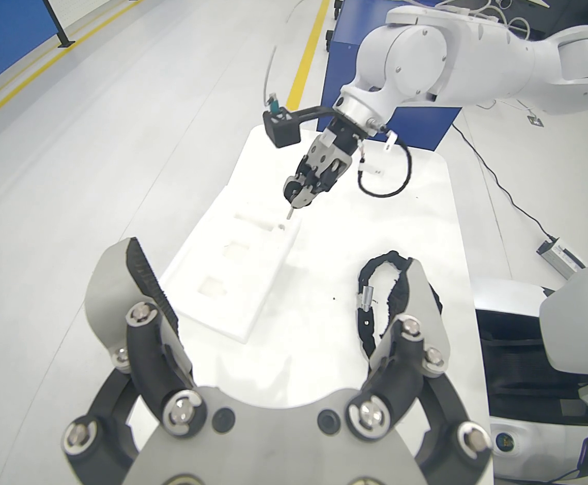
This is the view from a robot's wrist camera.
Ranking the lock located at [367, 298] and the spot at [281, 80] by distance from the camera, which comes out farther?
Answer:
The spot at [281, 80] is deeper.
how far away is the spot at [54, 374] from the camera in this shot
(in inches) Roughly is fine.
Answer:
About 33 in.
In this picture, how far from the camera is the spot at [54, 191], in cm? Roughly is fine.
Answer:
Depth: 131 cm.
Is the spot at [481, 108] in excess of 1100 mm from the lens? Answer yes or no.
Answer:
Yes.
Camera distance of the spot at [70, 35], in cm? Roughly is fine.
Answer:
240 cm or so.
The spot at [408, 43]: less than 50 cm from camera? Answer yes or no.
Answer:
Yes.
